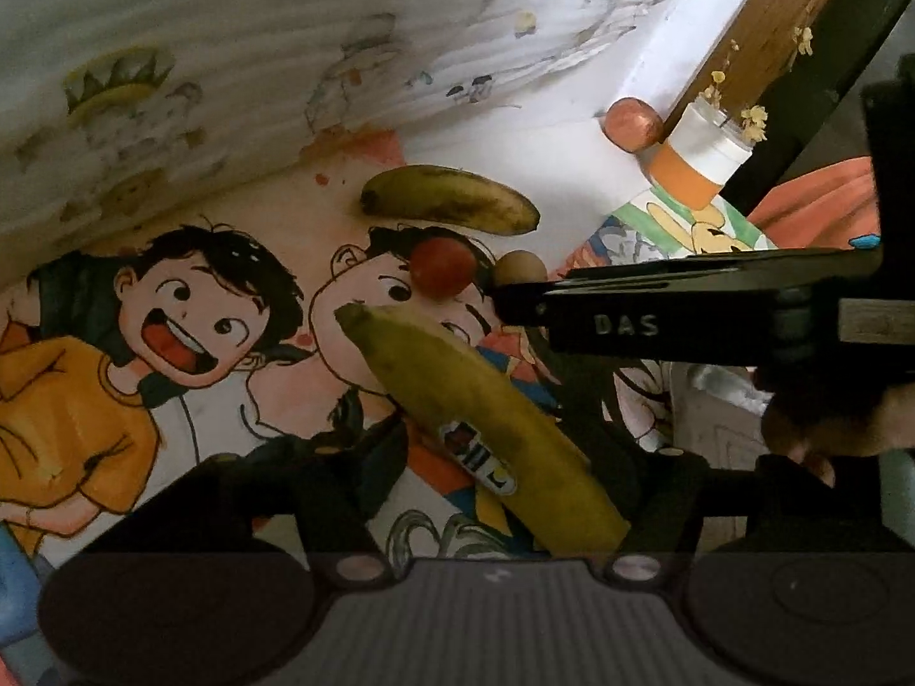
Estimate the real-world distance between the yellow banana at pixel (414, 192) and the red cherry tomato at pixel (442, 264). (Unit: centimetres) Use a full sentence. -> The vector from the yellow banana at pixel (414, 192) to the red cherry tomato at pixel (442, 264) has a length of 5.1cm.
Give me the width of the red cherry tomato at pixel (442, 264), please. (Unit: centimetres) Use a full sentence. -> From the image, the width of the red cherry tomato at pixel (442, 264) is estimated at 3.1cm.
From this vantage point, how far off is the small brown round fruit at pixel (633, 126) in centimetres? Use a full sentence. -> The small brown round fruit at pixel (633, 126) has a depth from the camera of 47.1cm.
